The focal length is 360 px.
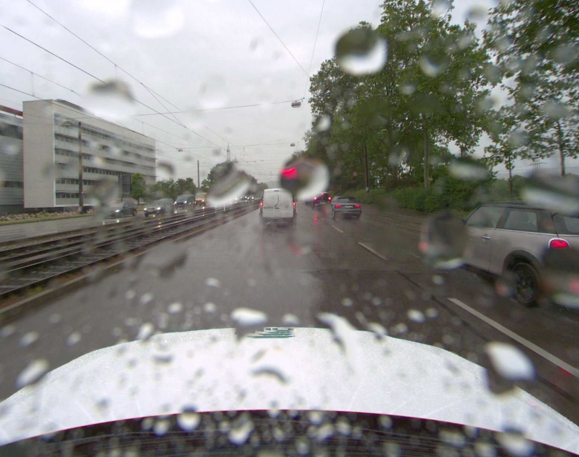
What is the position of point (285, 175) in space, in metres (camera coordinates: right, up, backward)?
(-0.25, 2.37, -15.87)

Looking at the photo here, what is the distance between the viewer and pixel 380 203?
35.9m

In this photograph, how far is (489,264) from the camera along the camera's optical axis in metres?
6.06

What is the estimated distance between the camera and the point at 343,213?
21436mm

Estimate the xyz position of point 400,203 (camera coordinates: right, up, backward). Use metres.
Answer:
(8.87, 2.16, -30.18)

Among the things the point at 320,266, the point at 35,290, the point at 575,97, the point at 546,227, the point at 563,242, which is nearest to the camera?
the point at 563,242

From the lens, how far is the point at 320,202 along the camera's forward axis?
3314 cm

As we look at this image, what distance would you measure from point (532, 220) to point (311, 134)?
5630 centimetres

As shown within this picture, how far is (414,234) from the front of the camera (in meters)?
13.9

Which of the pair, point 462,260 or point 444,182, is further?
point 444,182

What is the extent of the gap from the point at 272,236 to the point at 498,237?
8115mm

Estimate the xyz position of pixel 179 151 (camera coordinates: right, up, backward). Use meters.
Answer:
(-16.10, 11.08, -49.95)

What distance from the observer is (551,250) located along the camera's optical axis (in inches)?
188

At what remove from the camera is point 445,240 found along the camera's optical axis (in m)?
7.37

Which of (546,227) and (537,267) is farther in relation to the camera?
(546,227)

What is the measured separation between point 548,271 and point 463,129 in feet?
87.0

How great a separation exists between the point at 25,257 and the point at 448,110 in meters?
27.5

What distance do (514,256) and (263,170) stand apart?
38.2 ft

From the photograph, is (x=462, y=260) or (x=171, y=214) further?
(x=171, y=214)

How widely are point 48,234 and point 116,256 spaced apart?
8131 mm

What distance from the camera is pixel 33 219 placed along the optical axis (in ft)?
129

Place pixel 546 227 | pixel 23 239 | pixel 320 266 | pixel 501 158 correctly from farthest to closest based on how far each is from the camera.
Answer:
pixel 501 158, pixel 23 239, pixel 320 266, pixel 546 227

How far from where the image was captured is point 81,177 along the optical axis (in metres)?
42.7
